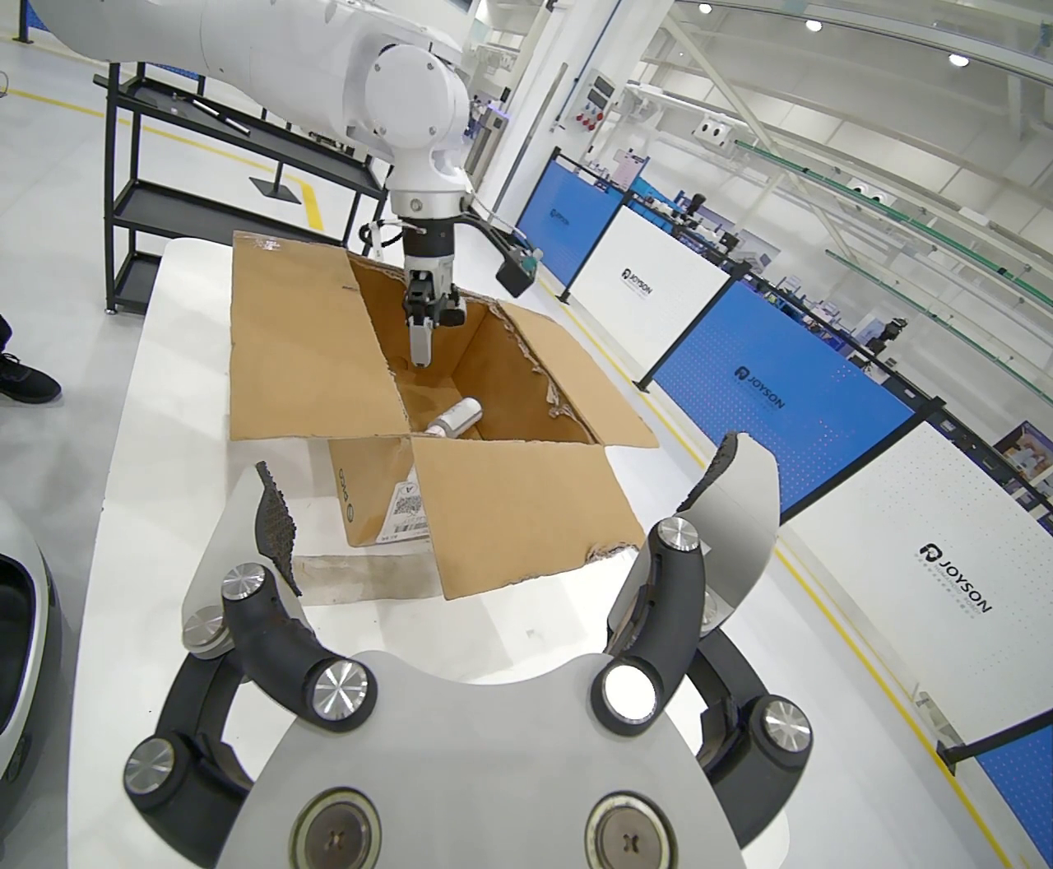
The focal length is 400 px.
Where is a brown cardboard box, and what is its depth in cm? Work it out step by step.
Pixel: (521, 499)
Edges: (231, 370), (624, 497)
Apparent size = sqrt((624 - 231)**2 + (497 - 370)**2) = 413 px
Real size ~ 34.4 cm
Distance from the camera = focal length * real size / apparent size = 400 * 34.4 / 413 = 33.3 cm
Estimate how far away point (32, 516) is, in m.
0.91
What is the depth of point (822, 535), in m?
2.34
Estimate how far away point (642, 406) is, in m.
3.08
